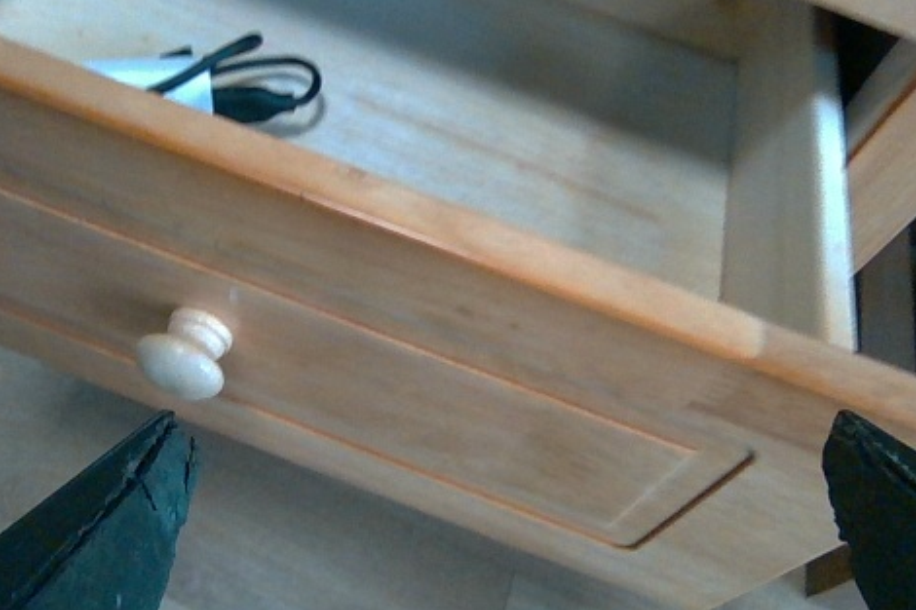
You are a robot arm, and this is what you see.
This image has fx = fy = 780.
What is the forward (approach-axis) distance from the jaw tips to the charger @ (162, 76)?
For the fingertips to be even with the charger @ (162, 76), the arm must advance 21.7 centimeters.
